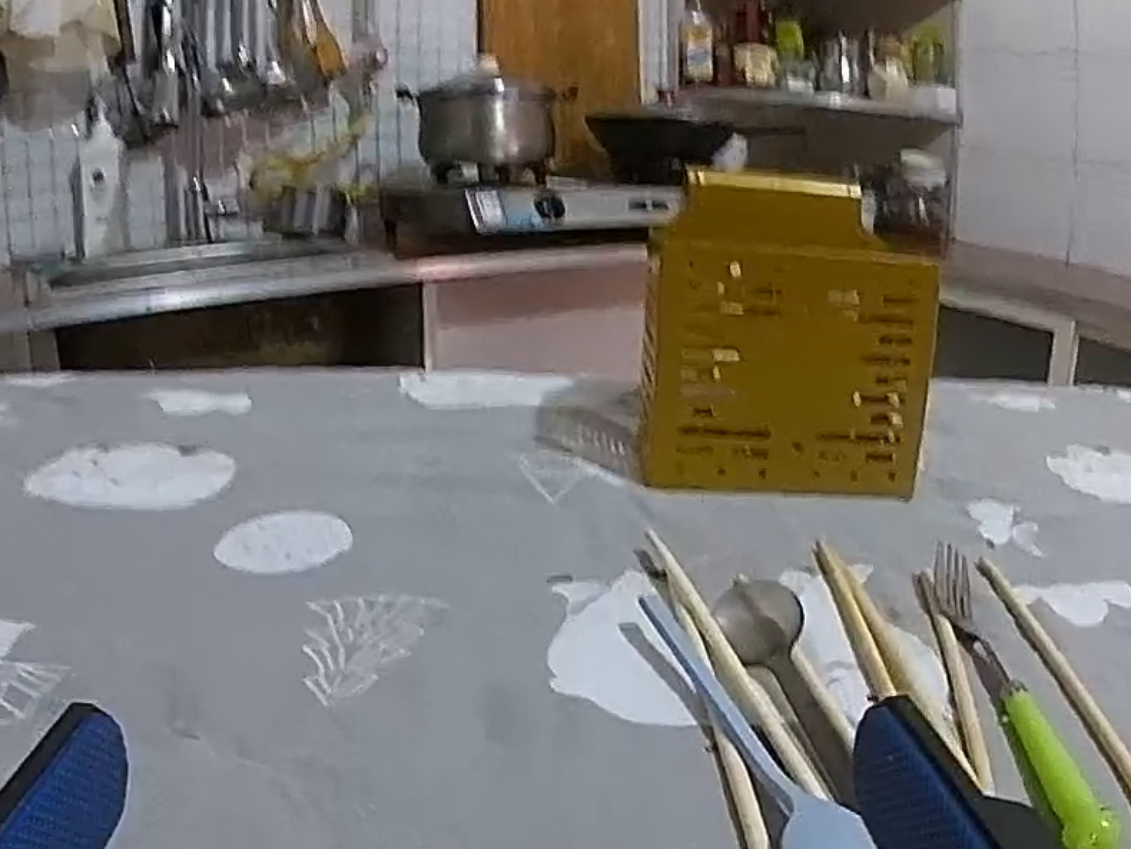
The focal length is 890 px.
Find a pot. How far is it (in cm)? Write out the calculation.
Location: (486, 126)
Opposite edges: (418, 116), (553, 116)
Apparent size = 553 - 418 = 135 px
Physical size ≈ 23.3 cm
Depth = focal length * physical size / apparent size = 890 * 23.3 / 135 = 153.6 cm
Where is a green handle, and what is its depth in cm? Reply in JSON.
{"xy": [1041, 770], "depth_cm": 22.4}
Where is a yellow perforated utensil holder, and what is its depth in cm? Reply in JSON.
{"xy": [783, 348], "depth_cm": 42.7}
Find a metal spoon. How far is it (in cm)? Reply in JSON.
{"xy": [755, 620], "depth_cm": 31.0}
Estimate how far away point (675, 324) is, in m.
0.43
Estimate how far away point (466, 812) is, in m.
0.23
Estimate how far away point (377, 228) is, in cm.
160.6
